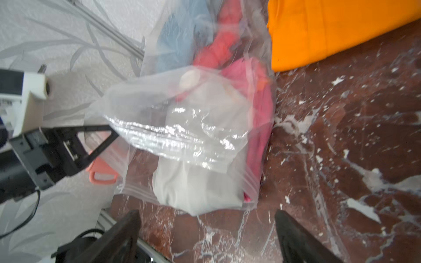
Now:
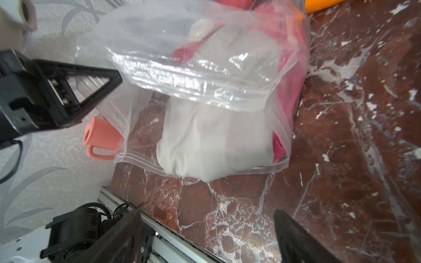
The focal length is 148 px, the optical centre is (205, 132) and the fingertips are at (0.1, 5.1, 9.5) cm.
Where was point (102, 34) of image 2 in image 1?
[108, 106]
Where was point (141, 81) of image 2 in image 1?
[135, 143]
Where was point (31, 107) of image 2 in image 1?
[51, 169]
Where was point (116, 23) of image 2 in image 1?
[118, 99]
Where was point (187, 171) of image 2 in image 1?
[177, 205]
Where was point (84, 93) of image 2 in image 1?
[91, 146]
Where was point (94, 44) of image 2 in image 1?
[100, 111]
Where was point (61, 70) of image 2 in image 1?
[73, 131]
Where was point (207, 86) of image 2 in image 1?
[187, 150]
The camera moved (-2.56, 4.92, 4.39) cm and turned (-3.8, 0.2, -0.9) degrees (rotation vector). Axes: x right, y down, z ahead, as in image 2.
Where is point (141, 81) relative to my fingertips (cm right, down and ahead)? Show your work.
Same point in image 1: (135, 143)
Lens distortion: small, but non-square pixels can throw off triangulation
Depth by eye ≈ 16.0 cm
Right of the camera ≈ -7.0 cm
Down from the camera ≈ -5.1 cm
Offset = (right, down, depth) - fingertips = (-7.0, -5.1, 16.0) - (0.1, 5.1, 9.5) = (-7.1, -10.2, 6.5) cm
If I closed now, would that point be between the fingertips? no
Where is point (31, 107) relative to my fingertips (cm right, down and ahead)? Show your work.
Same point in image 1: (51, 169)
Lens distortion: small, but non-square pixels can throw off triangulation
Depth by eye ≈ 14.9 cm
Right of the camera = (x - centre x) · depth / focal length = (31 - 205) · 14.9 / 148 = -17.5 cm
Down from the camera = (y - centre y) · depth / focal length = (107 - 132) · 14.9 / 148 = -2.5 cm
Offset = (right, down, depth) - fingertips = (-17.5, -2.5, 14.9) - (0.1, 5.1, 9.5) = (-17.6, -7.6, 5.4) cm
If I closed now, would that point be between the fingertips? no
